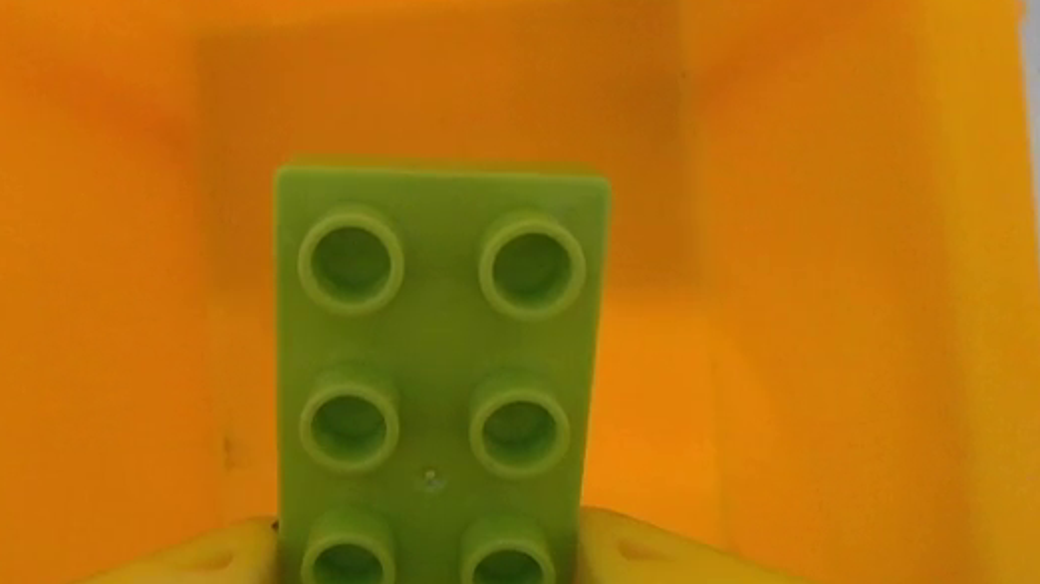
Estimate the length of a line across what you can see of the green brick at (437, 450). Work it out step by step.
Actual size ≈ 3.0 cm
Edge pixels: (280, 446), (583, 455)
Size in pixels = sqrt((583 - 280)^2 + (455 - 446)^2) = 303 px
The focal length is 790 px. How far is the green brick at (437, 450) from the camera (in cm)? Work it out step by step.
Distance from the camera = focal length * actual size / size in pixels = 790 * 3.0 / 303 = 7.8 cm
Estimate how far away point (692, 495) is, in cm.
15.0
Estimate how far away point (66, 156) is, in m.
0.108
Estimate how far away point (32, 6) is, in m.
0.101
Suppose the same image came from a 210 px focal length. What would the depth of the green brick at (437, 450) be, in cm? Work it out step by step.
Distance from the camera = focal length * actual size / size in pixels = 210 * 3.0 / 303 = 2.1 cm
